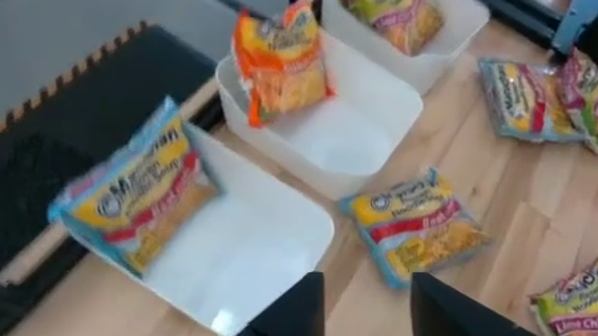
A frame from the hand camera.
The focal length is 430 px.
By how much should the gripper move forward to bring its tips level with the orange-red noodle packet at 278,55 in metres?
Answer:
0.385
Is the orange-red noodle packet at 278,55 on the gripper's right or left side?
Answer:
left
